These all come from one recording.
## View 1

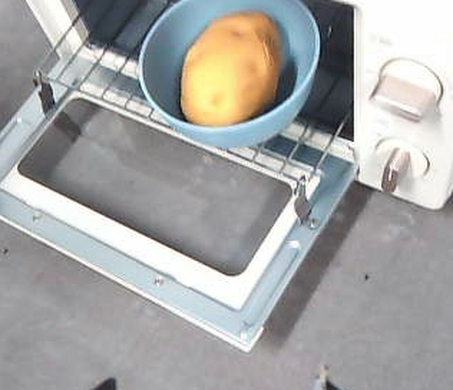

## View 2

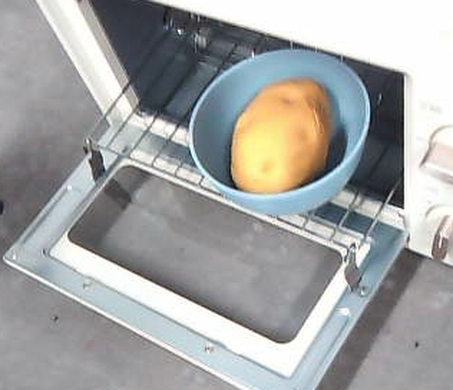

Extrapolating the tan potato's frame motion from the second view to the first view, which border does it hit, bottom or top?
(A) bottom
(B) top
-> (B) top
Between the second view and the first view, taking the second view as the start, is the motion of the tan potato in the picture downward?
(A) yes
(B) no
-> (B) no
